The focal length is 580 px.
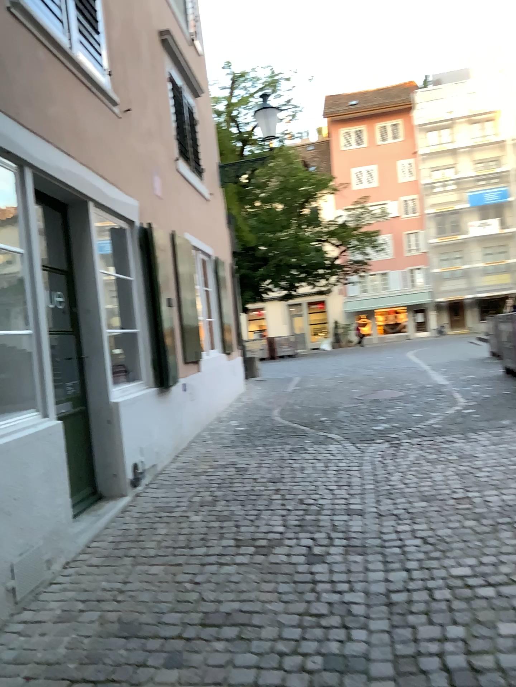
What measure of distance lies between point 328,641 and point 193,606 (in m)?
0.68

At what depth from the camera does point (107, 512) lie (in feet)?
13.2

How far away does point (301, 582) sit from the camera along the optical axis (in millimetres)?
2828

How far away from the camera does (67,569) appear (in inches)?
124

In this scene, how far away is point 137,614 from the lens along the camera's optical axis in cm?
263

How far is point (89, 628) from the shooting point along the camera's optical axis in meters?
2.56

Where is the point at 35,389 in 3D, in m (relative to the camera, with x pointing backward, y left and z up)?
(-3.27, 1.26, -0.30)

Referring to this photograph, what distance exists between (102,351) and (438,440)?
112 inches

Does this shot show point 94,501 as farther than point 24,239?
Yes

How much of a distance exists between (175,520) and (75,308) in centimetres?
167

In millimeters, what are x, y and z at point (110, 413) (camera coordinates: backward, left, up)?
(-4262, 1085, -573)

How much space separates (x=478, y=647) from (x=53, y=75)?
13.2 feet

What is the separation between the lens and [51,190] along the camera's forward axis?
3.79m

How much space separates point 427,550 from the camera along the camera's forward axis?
3023mm

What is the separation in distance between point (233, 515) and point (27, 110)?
9.23 ft

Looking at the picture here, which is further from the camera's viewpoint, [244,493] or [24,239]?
[244,493]

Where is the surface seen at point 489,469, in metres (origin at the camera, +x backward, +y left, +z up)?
(-4.00, -1.61, -0.93)

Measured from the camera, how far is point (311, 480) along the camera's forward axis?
443 cm

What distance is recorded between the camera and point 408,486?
13.2 feet

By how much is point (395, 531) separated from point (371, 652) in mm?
1180
